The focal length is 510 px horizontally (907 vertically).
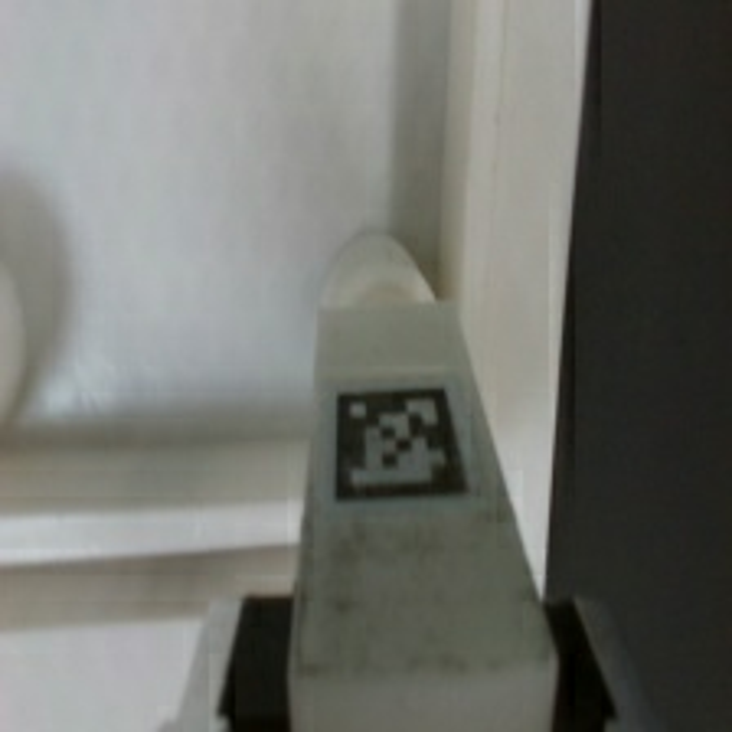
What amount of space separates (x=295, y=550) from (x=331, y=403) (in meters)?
0.060

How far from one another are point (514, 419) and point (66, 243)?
0.126 meters

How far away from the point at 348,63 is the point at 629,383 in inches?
4.20

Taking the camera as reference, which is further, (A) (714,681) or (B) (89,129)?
(A) (714,681)

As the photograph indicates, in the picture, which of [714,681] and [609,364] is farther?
[714,681]

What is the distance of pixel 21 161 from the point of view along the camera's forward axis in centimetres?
14.1

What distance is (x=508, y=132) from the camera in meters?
0.124

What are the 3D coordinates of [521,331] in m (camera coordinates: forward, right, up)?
(0.132, 0.038, 0.004)

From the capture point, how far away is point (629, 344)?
167mm

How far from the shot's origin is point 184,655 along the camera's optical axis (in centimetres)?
13.8

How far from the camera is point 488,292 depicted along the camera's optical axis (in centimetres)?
13.0

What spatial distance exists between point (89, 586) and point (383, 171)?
0.102 meters

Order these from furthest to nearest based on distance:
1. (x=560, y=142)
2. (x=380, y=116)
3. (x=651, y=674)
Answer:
(x=651, y=674) → (x=380, y=116) → (x=560, y=142)

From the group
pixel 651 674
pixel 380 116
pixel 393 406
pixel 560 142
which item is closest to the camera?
pixel 393 406

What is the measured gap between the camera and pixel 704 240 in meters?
0.165

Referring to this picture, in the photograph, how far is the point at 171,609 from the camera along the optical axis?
137 mm

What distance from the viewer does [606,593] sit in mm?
179

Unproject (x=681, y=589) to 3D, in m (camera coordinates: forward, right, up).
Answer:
(0.183, 0.109, -0.046)

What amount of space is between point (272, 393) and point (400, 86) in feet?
0.208

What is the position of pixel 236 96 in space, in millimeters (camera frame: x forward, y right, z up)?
(143, -37, 41)

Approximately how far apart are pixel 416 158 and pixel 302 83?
0.035m

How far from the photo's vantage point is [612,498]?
0.174 meters

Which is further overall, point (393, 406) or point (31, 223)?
point (31, 223)
